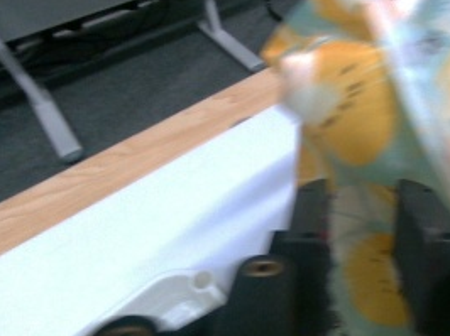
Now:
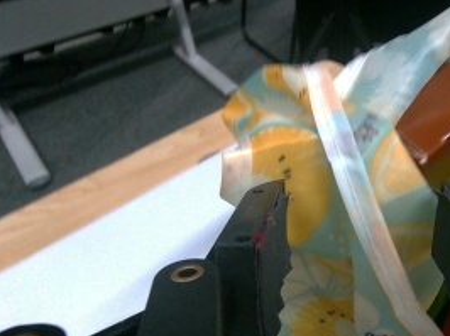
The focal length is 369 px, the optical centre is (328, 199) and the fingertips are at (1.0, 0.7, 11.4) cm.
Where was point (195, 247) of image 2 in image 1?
[239, 199]
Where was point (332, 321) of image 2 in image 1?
[386, 261]
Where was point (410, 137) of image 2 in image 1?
out of view
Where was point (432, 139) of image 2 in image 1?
out of view
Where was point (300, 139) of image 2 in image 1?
[361, 52]
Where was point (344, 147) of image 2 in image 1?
[411, 58]
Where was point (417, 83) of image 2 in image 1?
out of view
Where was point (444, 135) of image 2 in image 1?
out of view
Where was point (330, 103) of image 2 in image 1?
[392, 15]
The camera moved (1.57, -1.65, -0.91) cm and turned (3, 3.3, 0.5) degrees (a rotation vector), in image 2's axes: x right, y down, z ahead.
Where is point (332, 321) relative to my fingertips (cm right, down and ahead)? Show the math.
Same point in image 1: (386, 261)
Lens distortion: small
Corrected for the turn = (386, 261) rotated by (-3, -3.3, -0.5) degrees = (365, 280)
Parallax in y = 280 - 321 = -41 px
Pixels from centre = 280 - 199 = 81 px
Depth = (focal length × move down - pixels from centre × move ahead) / parallax = (369 × (-1.65) - 81 × (-0.91)) / (-41) = (-608.85 - (-73.71)) / (-41) = -535.14 / (-41) = 13.1 cm
Right of the camera = (x - centre x) × depth / focal length = (332 - 328) × 13.1 / 369 = 0.1 cm
Down from the camera = (y - centre y) × depth / focal length = (321 - 199) × 13.1 / 369 = 4.3 cm
Offset = (right, down, depth) - fingertips = (0.1, 4.3, 13.1) - (1.0, 0.7, 11.4) = (-0.9, 3.6, 1.7) cm
Would the fingertips close on that exact spot? no
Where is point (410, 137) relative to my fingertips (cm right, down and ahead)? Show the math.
Same point in image 1: out of view, so can't triangulate
Depth by eye ≈ 12.1 cm
Right of the camera = (x - centre x) × depth / focal length = (410 - 328) × 12.1 / 369 = 2.7 cm
Down from the camera = (y - centre y) × depth / focal length = (137 - 199) × 12.1 / 369 = -2.0 cm
Offset = (right, down, depth) - fingertips = (2.7, -2.0, 12.1) - (1.0, 0.7, 11.4) = (1.7, -2.7, 0.7) cm
Would the fingertips close on that exact spot? no
